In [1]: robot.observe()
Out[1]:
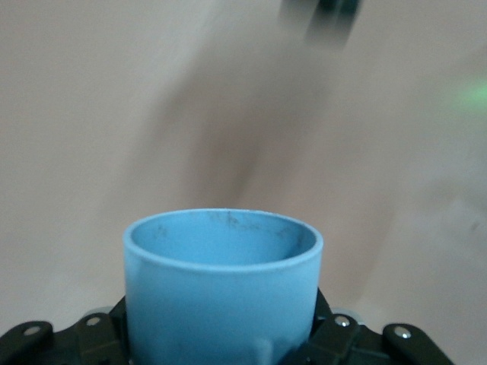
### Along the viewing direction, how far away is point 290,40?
494 mm.

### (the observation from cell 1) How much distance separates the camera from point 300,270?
96 mm.

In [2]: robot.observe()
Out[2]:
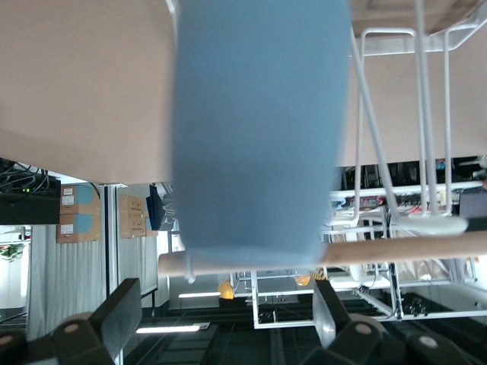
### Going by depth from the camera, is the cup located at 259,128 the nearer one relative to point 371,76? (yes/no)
Yes.

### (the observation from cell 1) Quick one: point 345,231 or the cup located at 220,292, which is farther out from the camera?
Point 345,231.

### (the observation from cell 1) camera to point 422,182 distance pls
562 mm.

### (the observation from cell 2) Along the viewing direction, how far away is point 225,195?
130 mm.

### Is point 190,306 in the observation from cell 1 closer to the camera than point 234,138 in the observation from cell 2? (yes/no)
Yes.

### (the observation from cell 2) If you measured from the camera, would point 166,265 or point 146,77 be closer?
Point 166,265.

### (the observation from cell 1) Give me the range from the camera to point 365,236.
531 mm.

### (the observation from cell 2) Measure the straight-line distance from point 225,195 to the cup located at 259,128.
32 mm.

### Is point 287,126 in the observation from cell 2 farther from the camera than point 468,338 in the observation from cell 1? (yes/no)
No.

